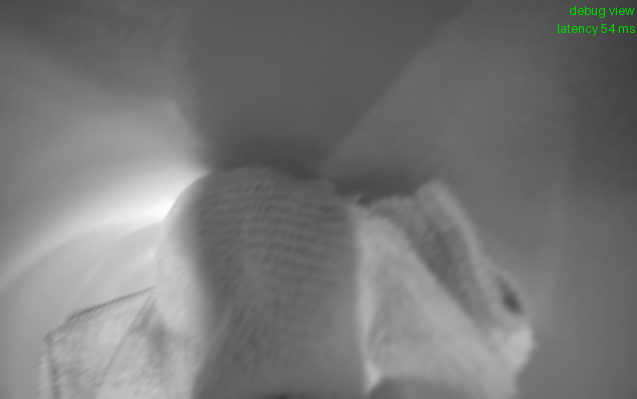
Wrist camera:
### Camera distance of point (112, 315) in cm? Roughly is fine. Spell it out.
Nine centimetres.

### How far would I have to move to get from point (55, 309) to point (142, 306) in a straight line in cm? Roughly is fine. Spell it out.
Four centimetres.

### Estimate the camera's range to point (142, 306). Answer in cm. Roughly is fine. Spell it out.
Nine centimetres.

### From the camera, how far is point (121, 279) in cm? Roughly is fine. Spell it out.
Ten centimetres.

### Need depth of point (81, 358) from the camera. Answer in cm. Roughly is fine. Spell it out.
Nine centimetres.

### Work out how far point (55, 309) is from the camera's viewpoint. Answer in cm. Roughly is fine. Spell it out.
Nine centimetres.

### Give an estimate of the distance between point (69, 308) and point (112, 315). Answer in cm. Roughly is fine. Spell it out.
Two centimetres.

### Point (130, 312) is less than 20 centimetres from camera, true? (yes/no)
Yes.

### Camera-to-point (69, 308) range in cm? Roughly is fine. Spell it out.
Nine centimetres.

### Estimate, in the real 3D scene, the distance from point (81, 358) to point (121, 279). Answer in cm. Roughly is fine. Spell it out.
Three centimetres.

